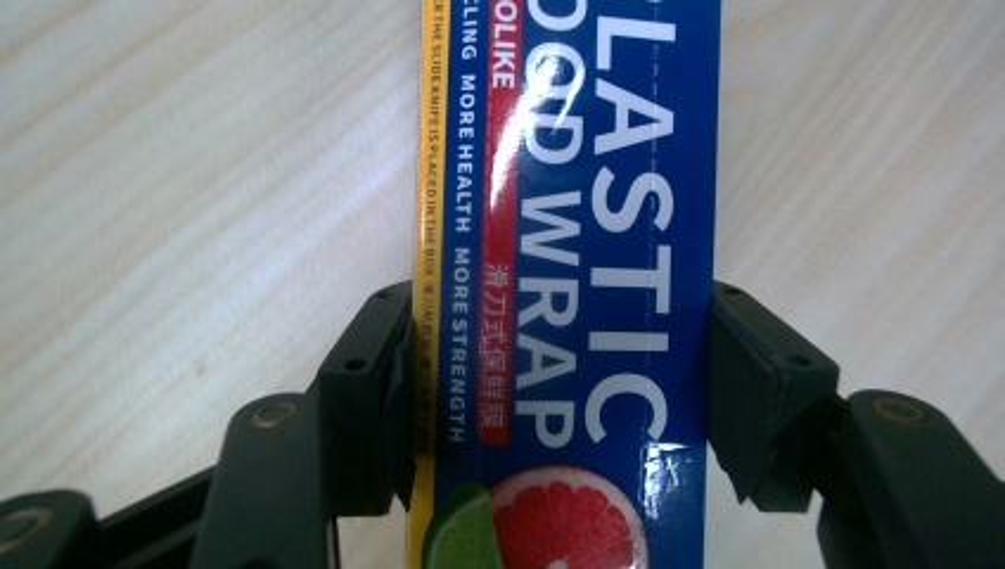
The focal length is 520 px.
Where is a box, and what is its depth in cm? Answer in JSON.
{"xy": [570, 103], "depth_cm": 8.9}
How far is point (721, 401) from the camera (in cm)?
8.6
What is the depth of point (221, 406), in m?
0.130
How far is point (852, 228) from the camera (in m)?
0.162
